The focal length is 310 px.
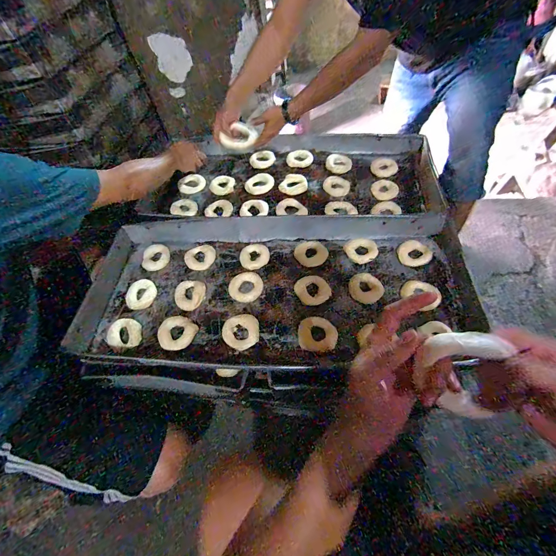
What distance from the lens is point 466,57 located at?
0.825 meters

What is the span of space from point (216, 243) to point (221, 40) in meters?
0.612

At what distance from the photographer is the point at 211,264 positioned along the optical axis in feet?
2.572

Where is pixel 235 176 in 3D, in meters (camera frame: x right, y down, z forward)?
(-0.139, -0.332, 1.019)

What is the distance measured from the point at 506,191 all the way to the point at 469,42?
1.414 m

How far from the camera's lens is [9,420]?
521mm

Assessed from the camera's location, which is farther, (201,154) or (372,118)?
(372,118)

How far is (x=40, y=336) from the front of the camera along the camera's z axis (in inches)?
23.99

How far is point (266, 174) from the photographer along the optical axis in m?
0.956

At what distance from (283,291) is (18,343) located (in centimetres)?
51.4

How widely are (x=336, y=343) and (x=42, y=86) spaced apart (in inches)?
33.53

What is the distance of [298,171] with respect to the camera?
3.175 feet

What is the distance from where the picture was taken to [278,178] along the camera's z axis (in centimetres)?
95.9

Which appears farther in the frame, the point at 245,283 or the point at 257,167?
the point at 257,167

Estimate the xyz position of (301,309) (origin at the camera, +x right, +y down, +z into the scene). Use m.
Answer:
(0.052, 0.068, 0.680)

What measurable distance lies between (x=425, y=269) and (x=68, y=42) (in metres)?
1.003

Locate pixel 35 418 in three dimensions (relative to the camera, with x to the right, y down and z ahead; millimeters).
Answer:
(-437, 254, 562)

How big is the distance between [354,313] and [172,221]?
0.526 meters

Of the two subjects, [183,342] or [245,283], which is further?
[245,283]

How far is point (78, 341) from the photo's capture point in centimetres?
67.2

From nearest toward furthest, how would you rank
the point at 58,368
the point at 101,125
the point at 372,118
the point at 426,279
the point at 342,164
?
the point at 58,368
the point at 426,279
the point at 101,125
the point at 342,164
the point at 372,118

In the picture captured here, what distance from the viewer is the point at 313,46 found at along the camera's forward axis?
920mm

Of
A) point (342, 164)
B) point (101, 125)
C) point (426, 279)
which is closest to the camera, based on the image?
point (426, 279)
